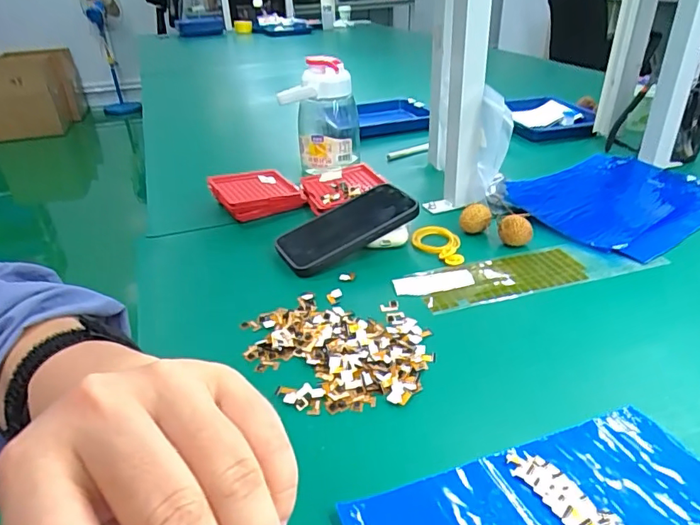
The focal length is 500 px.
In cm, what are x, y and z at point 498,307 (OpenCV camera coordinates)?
(14.2, 4.3, 47.9)

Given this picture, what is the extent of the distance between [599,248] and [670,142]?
28.7 centimetres

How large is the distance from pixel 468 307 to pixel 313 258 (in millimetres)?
167

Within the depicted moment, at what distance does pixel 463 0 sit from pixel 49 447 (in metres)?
0.573

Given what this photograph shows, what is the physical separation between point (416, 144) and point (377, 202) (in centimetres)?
33.1

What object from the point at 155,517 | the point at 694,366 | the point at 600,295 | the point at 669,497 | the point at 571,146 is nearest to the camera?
the point at 155,517

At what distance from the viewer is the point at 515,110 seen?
3.498 feet

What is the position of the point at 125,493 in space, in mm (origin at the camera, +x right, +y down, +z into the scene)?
(-54, 56, 119)

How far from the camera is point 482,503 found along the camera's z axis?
11.82 inches

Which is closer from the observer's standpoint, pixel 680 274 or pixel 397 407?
pixel 397 407

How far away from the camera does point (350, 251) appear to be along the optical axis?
1.772 feet

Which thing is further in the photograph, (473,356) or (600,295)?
(600,295)

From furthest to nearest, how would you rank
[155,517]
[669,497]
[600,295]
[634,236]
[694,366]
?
[634,236], [600,295], [694,366], [669,497], [155,517]

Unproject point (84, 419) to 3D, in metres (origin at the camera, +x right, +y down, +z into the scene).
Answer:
(-0.071, 0.042, 0.132)

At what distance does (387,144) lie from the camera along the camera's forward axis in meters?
0.904

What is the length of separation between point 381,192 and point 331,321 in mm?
205

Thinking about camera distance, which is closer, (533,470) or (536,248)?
(533,470)

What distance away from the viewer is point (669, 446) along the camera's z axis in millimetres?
335

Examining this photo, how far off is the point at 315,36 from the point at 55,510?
2.521m

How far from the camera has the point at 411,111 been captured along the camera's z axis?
102.8 centimetres

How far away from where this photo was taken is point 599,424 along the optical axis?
1.142 feet

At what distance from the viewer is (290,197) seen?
66.2 centimetres

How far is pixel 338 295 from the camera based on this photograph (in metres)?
0.496
